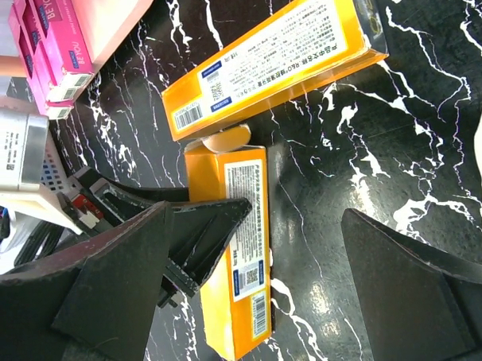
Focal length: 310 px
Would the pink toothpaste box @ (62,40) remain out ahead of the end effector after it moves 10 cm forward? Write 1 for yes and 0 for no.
1
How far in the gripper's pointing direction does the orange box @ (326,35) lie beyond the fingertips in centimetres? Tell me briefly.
Something like 9.1 cm.
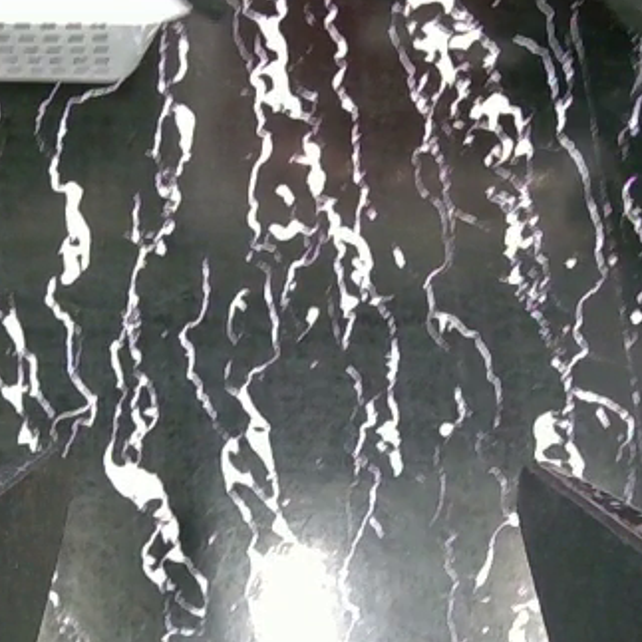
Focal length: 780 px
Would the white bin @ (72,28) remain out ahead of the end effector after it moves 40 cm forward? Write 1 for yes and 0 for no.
0
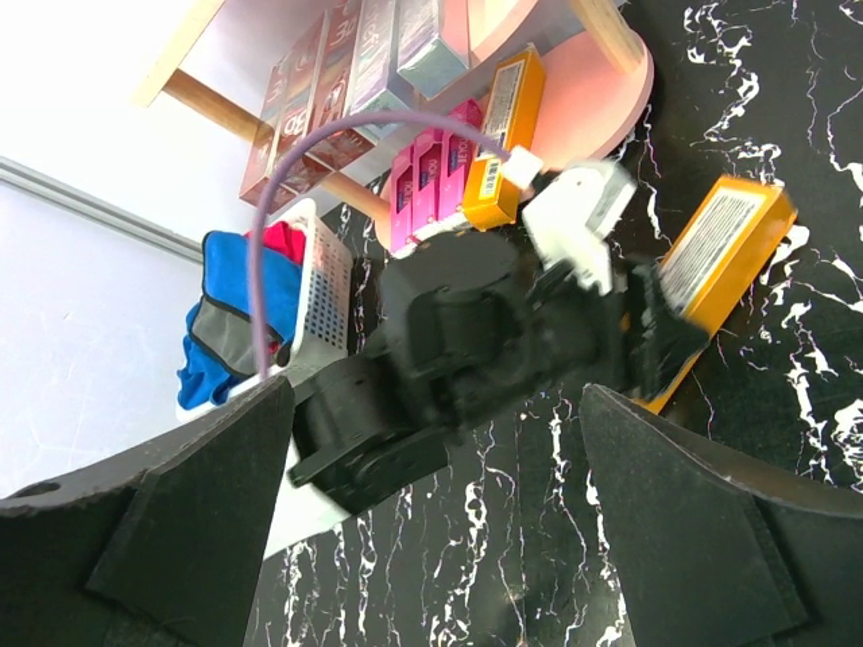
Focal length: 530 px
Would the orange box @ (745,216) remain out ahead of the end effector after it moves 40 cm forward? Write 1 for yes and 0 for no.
0
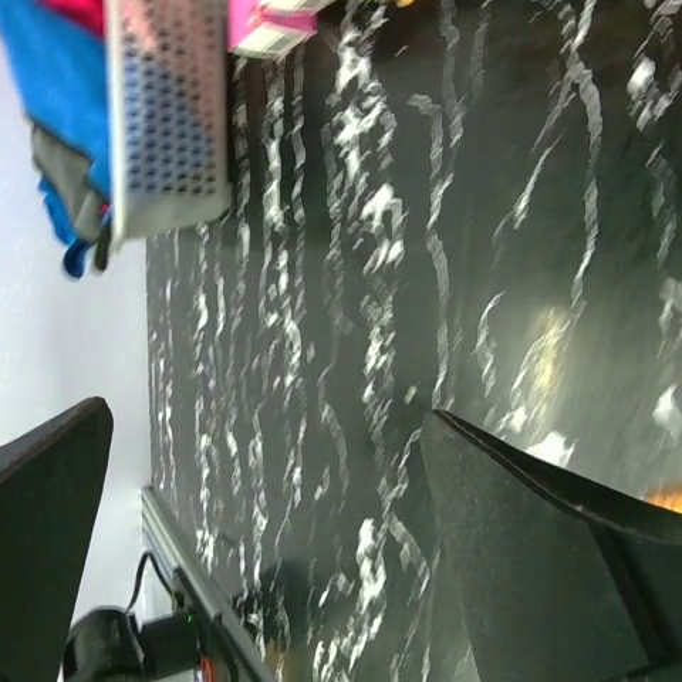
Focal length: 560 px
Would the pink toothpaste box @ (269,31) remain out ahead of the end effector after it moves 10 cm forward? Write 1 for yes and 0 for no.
1
